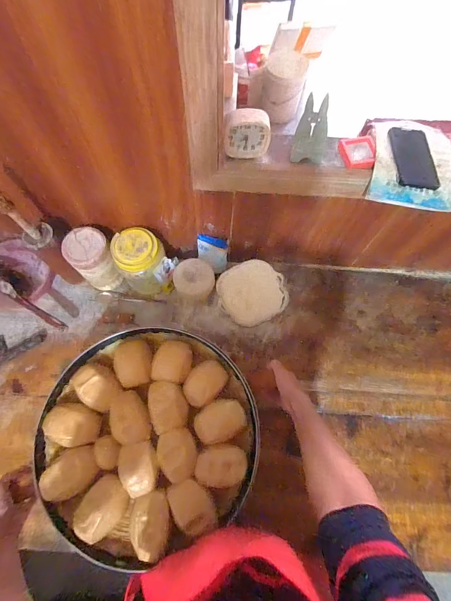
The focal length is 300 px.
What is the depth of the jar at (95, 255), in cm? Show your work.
Opposite edges: (69, 231), (122, 284)
Actual span ~ 21.7 cm
Span in the image = sqrt((122 - 69)**2 + (284 - 231)**2) = 75 px
Depth = focal length * actual span / span in the image = 300 * 21.7 / 75 = 86.8 cm
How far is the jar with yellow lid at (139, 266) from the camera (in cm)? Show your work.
Opposite edges: (122, 230), (164, 294)
Actual span ~ 22.1 cm
Span in the image = sqrt((164 - 122)**2 + (294 - 230)**2) = 77 px
Depth = focal length * actual span / span in the image = 300 * 22.1 / 77 = 86.1 cm
